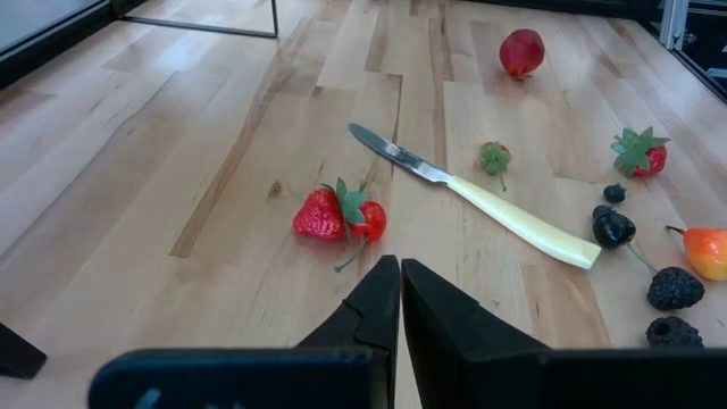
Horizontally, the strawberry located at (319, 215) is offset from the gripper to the left.
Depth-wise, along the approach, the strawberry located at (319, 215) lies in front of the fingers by 0.114 metres.
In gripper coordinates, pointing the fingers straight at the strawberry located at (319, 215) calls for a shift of 0.039 metres to the left and 0.026 metres down.
